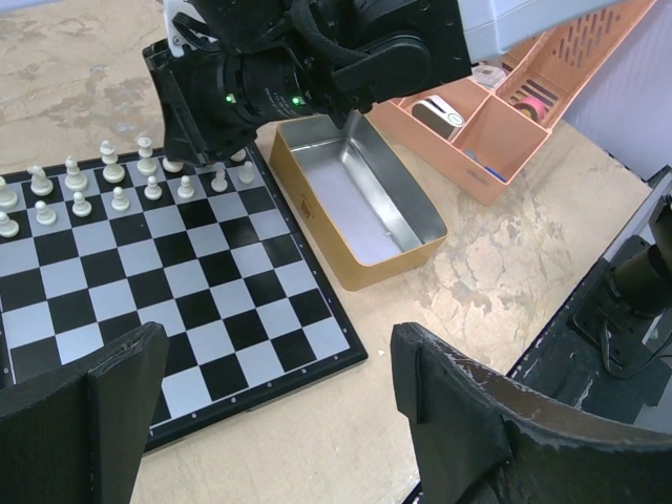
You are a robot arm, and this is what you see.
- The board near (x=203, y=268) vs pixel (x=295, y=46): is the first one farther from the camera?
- yes
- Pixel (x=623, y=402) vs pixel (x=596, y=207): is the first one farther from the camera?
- no
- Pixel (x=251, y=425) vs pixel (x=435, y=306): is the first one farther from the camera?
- no
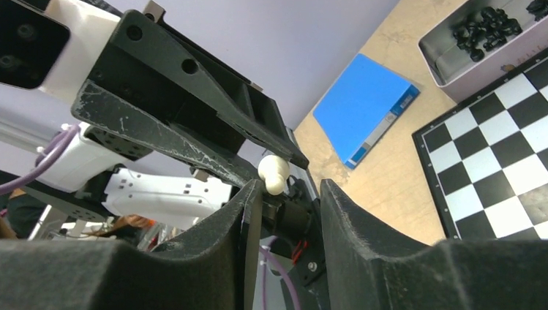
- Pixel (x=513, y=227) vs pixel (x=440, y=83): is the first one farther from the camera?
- no
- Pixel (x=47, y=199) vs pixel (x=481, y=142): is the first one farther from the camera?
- yes
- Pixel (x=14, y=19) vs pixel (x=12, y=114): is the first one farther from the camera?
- no
